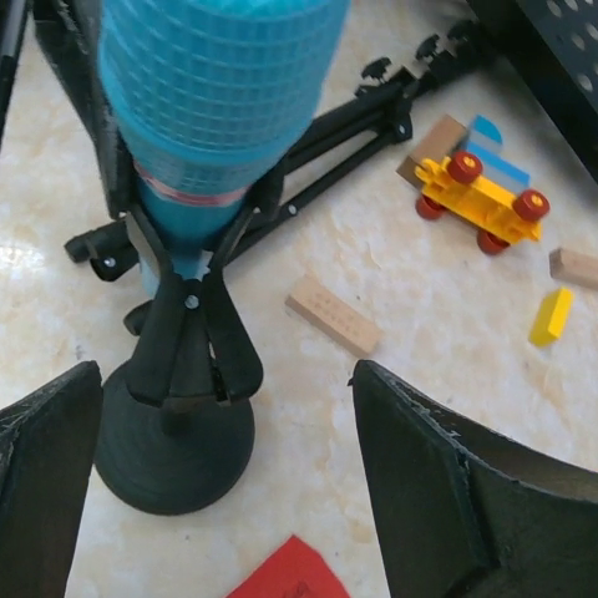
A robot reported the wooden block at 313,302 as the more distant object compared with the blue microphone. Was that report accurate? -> yes
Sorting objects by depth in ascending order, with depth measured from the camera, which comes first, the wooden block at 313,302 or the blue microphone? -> the blue microphone
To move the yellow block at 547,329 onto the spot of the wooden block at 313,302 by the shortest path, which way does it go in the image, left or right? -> left
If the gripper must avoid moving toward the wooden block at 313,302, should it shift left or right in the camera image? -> left
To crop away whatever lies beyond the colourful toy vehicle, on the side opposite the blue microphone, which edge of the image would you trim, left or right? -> right
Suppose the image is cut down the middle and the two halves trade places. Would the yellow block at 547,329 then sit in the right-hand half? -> no
